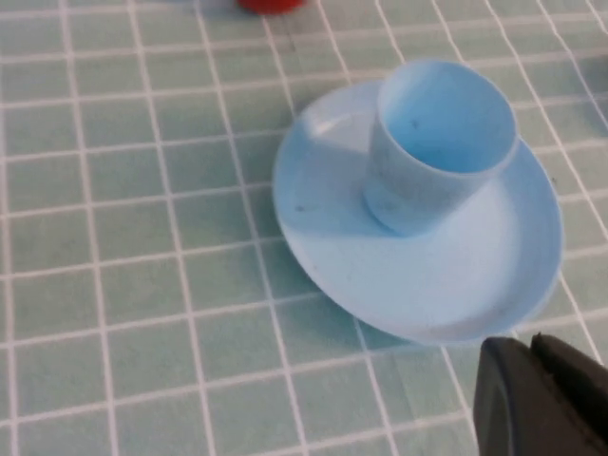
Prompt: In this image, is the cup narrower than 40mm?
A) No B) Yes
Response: A

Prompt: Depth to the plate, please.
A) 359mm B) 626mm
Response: A

